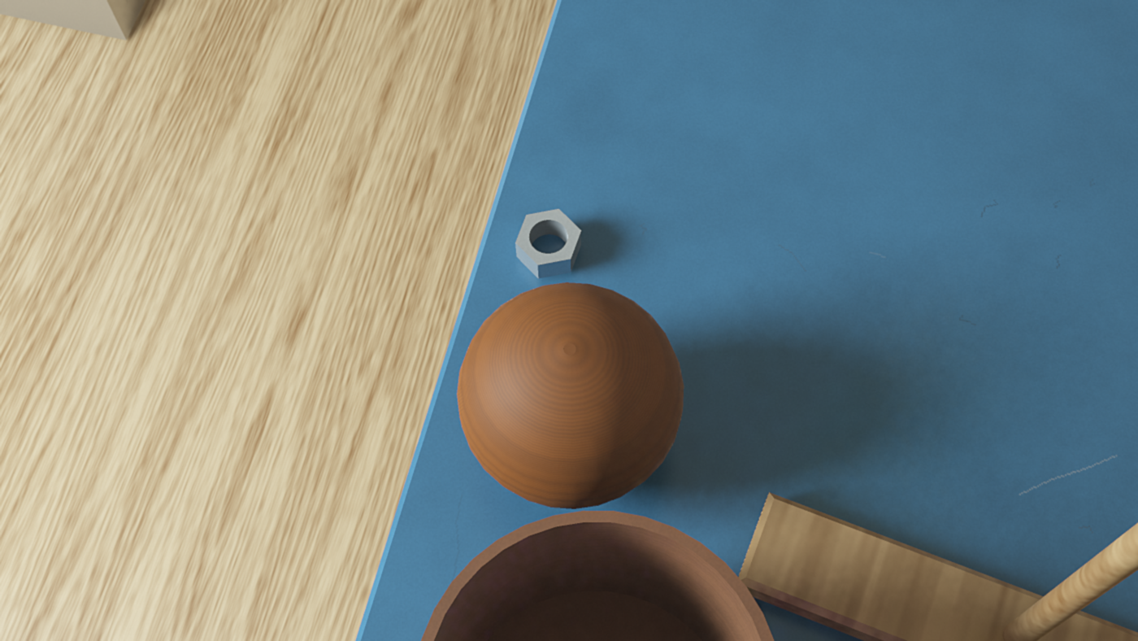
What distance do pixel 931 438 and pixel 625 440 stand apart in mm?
114

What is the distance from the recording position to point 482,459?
0.391 m

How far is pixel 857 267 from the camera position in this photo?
0.459 m

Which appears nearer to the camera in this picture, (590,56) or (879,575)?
(879,575)

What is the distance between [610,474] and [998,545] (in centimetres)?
12.8

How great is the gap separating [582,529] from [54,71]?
50.98 inches

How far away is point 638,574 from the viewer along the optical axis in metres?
0.385

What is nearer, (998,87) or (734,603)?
(734,603)

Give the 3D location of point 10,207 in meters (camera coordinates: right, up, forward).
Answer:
(-0.573, 0.116, 1.403)

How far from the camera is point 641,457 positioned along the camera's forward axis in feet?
1.256

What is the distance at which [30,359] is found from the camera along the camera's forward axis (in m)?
1.332

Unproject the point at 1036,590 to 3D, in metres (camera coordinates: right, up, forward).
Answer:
(0.141, -0.081, 0.412)

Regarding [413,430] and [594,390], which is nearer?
[594,390]

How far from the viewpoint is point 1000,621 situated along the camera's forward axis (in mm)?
396

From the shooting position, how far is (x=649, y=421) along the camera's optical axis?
38.0cm

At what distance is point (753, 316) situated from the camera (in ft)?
1.481

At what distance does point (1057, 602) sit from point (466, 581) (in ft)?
0.496

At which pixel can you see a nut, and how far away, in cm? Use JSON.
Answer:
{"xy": [544, 227], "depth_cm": 46.0}
